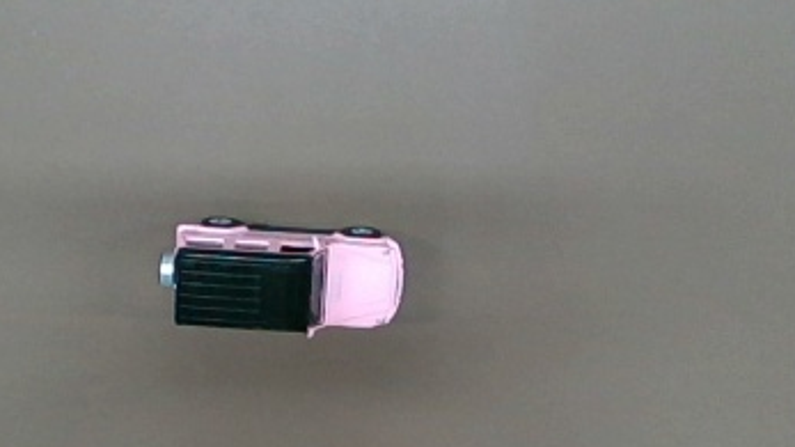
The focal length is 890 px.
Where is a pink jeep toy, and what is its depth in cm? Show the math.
Location: (239, 273)
Endpoints: (277, 328), (285, 228)
Size in pixels = sqrt((285 - 277)^2 + (328 - 228)^2) = 100 px
Physical size ≈ 5.6 cm
Depth = focal length * physical size / size in pixels = 890 * 5.6 / 100 = 49.8 cm
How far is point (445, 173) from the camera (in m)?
0.504
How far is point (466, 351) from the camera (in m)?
0.521
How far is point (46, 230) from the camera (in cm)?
51.3
